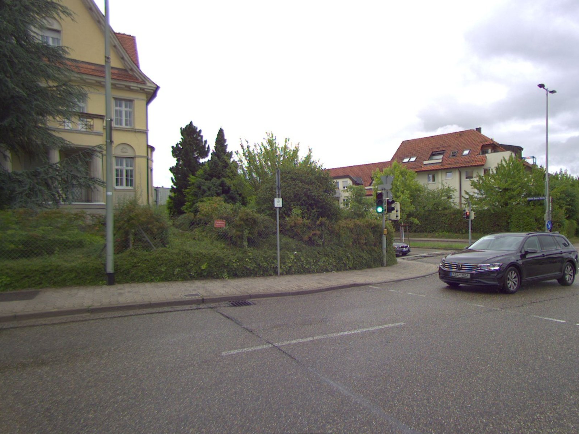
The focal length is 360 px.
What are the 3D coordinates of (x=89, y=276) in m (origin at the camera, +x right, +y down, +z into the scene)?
(-4.56, 1.31, 8.45)

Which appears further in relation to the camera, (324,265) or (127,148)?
(127,148)

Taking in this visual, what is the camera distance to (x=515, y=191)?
124ft

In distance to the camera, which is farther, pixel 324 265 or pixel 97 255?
pixel 324 265

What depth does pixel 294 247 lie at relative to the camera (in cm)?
1150

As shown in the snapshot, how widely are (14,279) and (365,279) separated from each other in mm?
8240

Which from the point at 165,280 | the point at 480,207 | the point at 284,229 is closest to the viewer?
the point at 165,280

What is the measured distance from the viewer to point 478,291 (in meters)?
8.16

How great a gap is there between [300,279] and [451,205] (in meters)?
36.8

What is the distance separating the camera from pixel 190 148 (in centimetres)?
2302

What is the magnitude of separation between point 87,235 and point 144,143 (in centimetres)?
1257

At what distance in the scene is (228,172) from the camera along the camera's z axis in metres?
17.0

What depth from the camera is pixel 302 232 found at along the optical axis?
11.4 m

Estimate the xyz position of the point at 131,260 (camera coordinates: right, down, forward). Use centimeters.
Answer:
(-379, 100, 881)

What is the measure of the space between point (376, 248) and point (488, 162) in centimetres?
3681

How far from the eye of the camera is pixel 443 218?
132 ft

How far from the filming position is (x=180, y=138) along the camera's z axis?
22327 millimetres

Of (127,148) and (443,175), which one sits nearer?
(127,148)

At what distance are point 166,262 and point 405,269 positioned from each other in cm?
814

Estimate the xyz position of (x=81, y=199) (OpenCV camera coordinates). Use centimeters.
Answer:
(-1137, -94, 2039)

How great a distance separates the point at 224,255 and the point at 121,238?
110 inches

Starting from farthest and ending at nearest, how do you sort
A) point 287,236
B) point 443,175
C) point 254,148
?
point 443,175 → point 254,148 → point 287,236

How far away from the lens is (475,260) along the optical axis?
890cm
